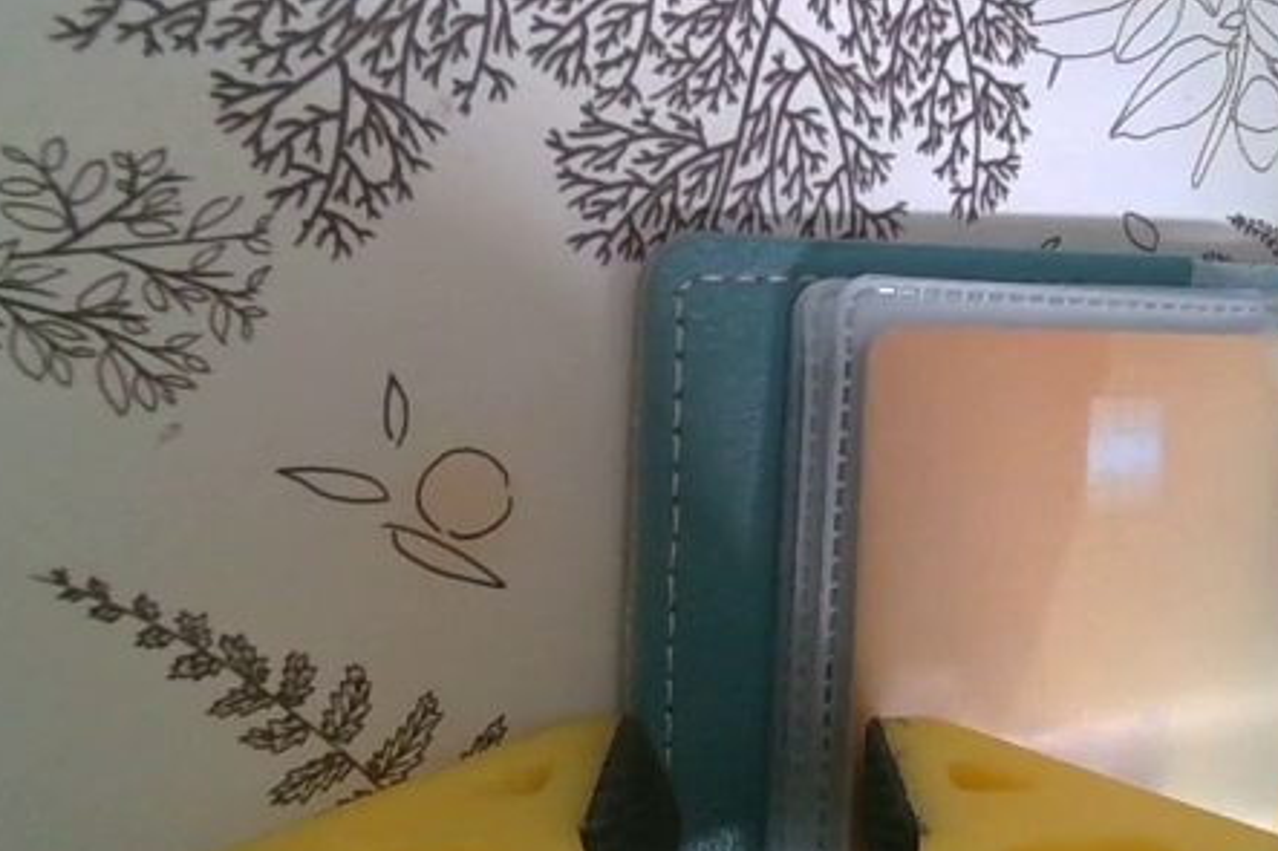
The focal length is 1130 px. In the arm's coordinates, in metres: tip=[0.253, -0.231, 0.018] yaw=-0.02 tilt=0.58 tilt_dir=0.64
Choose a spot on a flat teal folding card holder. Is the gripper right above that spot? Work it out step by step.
Flat teal folding card holder: at (714, 503)
Spot straight below the gripper: (742, 764)
Gap right in the image ≈ -0.001 m
Gap up in the image ≈ 0.022 m
Image right, in the arm's axes = (cos(yaw), sin(yaw)) = (cos(-0.02), sin(-0.02)) = (1.000, -0.020)
Image up, in the arm's axes = (-sin(yaw), cos(yaw)) = (0.020, 1.000)
Move = gap right × image right + gap up × image up = -0.001 × (1.000, -0.020) + 0.022 × (0.020, 1.000) = (-0.001, 0.022) m
Goal = tip + move = (0.253, -0.231) + (-0.001, 0.022) = (0.252, -0.209) m
Distance to move = √((-0.001)² + 0.022²) = 0.022 m
Lined up (within 0.02 m)? 0.022 ≥ 0.02, so no
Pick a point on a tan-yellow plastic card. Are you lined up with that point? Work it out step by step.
Tan-yellow plastic card: at (1094, 561)
Spot straight below the gripper: (742, 764)
Gap right in the image ≈ 0.035 m
Gap up in the image ≈ 0.014 m
Image right, in the arm's axes = (cos(yaw), sin(yaw)) = (cos(-0.02), sin(-0.02)) = (1.000, -0.020)
Image up, in the arm's axes = (-sin(yaw), cos(yaw)) = (0.020, 1.000)
Move = gap right × image right + gap up × image up = 0.035 × (1.000, -0.020) + 0.014 × (0.020, 1.000) = (0.035, 0.013) m
Goal = tip + move = (0.253, -0.231) + (0.035, 0.013) = (0.288, -0.218) m
Distance to move = √(0.035² + 0.013²) = 0.037 m
Lined up (within 0.02 m)? 0.037 ≥ 0.02, so no
